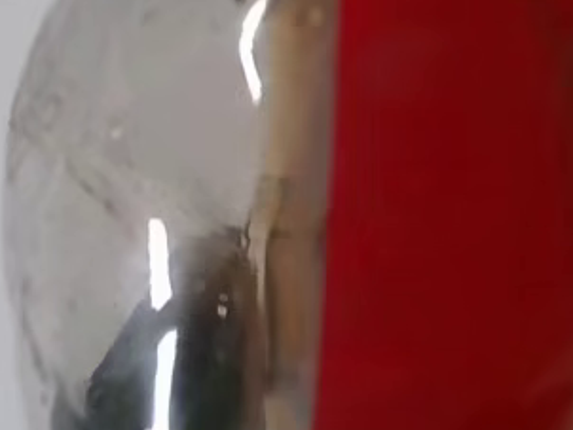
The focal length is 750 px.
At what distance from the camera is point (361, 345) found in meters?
0.141

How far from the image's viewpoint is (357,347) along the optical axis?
141 millimetres

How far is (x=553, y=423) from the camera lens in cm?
10.7

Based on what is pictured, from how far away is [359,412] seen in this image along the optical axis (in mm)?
105
